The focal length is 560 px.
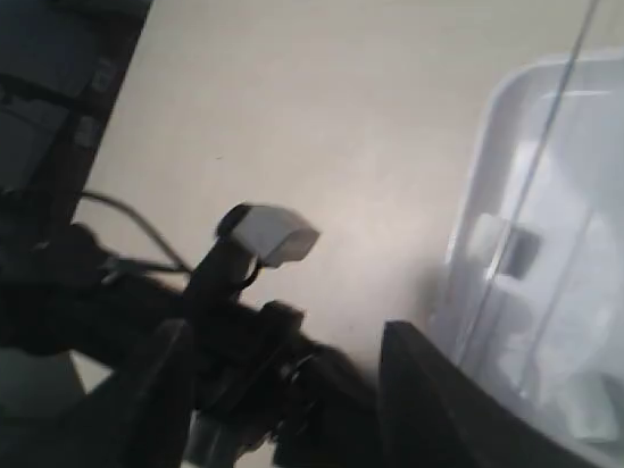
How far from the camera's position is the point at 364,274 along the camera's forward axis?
0.37 meters

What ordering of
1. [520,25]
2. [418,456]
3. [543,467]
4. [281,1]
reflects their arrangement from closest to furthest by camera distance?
[543,467] < [418,456] < [520,25] < [281,1]

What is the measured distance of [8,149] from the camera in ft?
5.96

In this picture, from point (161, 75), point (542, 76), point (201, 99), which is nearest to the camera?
point (542, 76)

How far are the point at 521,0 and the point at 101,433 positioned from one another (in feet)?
1.09

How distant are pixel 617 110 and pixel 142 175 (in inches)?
23.17

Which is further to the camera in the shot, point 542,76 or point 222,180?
point 222,180

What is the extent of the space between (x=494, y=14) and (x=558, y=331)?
0.19m

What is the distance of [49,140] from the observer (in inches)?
71.71

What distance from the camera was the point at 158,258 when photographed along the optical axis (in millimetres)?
622

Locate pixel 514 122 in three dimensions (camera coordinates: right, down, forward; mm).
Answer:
(108, -60, 304)

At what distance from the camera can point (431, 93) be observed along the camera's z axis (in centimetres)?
36.1

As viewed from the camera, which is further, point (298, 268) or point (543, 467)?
point (298, 268)

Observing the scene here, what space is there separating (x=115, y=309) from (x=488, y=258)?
0.620 ft

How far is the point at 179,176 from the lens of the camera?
25.03 inches

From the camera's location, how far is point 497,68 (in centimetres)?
32.5

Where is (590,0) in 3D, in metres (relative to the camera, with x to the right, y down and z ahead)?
(0.143, -0.121, 0.293)

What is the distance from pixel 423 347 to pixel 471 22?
0.977 feet

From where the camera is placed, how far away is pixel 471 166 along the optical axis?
12.31 inches

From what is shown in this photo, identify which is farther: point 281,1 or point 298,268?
point 281,1

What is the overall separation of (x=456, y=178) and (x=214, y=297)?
6.35 inches

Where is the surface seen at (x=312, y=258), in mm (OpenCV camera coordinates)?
(0, 18, 411)

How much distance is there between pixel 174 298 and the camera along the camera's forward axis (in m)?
0.26
